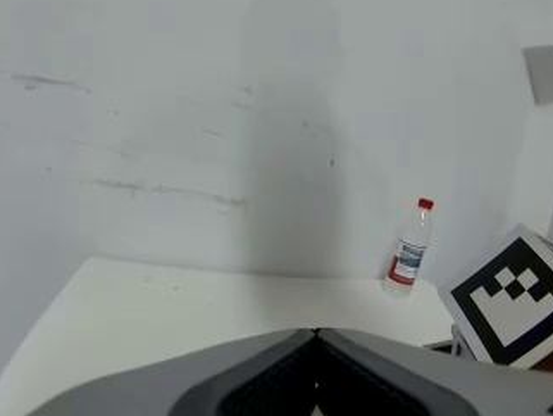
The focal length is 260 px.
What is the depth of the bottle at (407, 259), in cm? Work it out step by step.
Physical size ≈ 23.0 cm
Opposite edges: (395, 294), (428, 199)
Apparent size = √((428 - 395)² + (294 - 199)²) = 101 px
Distance from the camera = focal length × physical size / apparent size = 260 × 23.0 / 101 = 59.2 cm
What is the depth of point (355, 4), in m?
0.505
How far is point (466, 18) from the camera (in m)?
0.642
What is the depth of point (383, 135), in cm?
59.1
